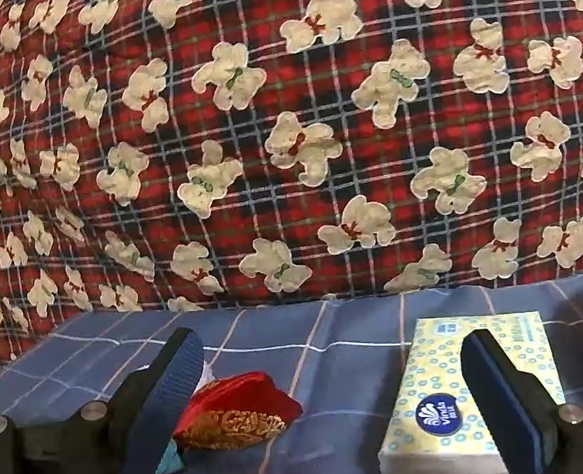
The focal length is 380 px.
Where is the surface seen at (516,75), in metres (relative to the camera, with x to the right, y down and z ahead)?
(0.218, -0.160, 0.302)

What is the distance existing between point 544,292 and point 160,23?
1.641 feet

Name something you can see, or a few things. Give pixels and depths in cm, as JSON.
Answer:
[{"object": "tissue pack", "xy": [457, 398], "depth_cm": 16.7}]

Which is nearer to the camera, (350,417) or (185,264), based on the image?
(350,417)

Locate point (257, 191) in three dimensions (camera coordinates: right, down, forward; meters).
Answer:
(-0.035, -0.046, 0.383)

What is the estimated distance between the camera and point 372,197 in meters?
0.367

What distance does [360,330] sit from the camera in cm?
35.1

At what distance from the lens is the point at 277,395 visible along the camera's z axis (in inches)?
8.64

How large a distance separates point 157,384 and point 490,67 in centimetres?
37.1

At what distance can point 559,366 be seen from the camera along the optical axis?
0.743 feet

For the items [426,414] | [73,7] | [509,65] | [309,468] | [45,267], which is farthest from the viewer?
[45,267]

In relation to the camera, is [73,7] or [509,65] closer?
[509,65]

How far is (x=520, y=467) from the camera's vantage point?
6.2 cm

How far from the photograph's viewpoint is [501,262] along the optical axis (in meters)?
0.377

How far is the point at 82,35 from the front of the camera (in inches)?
14.22

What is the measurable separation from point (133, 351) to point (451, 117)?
40.3 cm

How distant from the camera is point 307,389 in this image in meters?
0.280

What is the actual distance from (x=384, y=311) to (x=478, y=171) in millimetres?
171
